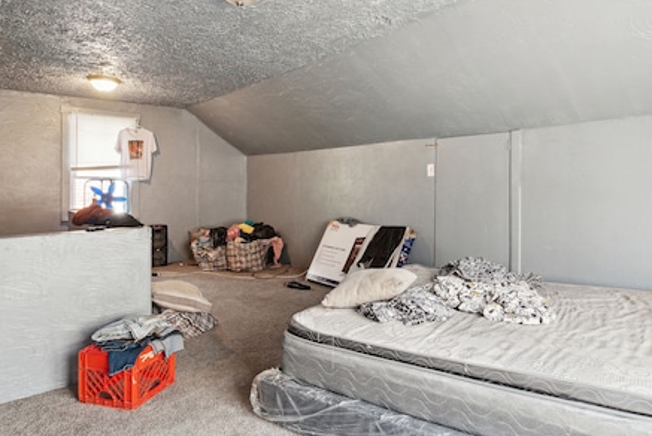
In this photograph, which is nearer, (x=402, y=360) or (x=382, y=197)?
(x=402, y=360)

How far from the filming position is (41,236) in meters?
2.50

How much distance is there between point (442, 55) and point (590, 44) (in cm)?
100

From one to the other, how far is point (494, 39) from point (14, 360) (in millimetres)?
3433

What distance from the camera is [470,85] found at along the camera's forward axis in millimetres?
3261

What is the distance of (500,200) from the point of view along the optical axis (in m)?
3.70

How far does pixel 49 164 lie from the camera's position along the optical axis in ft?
17.5

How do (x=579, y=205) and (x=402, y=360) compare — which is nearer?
(x=402, y=360)

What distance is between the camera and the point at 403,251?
432 cm

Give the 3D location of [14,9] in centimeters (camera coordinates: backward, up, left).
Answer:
(-266, 129, 189)

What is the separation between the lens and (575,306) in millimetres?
2266

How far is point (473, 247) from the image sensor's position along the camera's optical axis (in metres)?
3.94

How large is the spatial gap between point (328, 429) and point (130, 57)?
3.40 meters

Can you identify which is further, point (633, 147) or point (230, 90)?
point (230, 90)

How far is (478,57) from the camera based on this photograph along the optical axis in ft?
9.60

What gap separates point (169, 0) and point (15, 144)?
3757mm

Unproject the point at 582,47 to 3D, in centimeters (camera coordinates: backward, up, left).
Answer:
(-248, 111, -168)

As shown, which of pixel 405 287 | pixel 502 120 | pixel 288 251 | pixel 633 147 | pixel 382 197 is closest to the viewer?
pixel 405 287

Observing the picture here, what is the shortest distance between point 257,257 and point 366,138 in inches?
86.3

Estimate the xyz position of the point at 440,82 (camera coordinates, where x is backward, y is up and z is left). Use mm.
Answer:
(-3356, 1147, -985)

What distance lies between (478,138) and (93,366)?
3.44 m

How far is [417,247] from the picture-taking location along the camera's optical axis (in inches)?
174

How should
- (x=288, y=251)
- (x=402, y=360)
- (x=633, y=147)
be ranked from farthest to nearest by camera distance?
(x=288, y=251)
(x=633, y=147)
(x=402, y=360)
